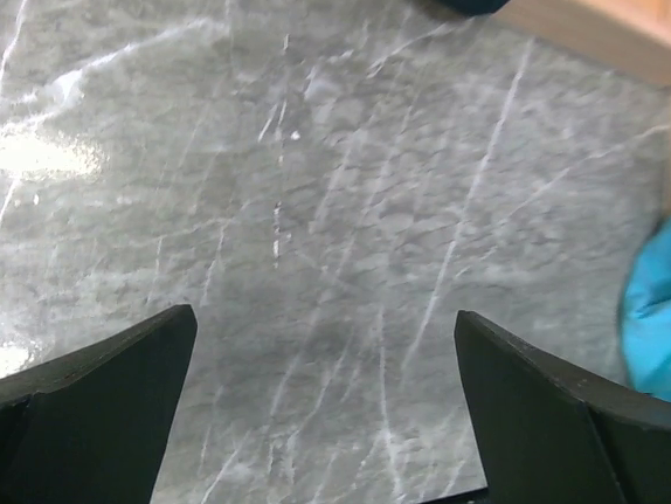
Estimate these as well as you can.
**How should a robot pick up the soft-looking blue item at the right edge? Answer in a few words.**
Pinch a fold and lift gently.

**Please compare the surface at (351, 304) and the surface at (202, 270) and say which is nearer to the camera.**
The surface at (202, 270).

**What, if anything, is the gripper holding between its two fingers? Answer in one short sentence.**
The gripper isn't holding anything.

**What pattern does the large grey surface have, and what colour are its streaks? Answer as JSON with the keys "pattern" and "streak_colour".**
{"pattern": "marble-like veining", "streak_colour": "white"}

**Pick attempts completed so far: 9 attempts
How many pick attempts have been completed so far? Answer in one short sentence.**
9 attempts have been completed so far.

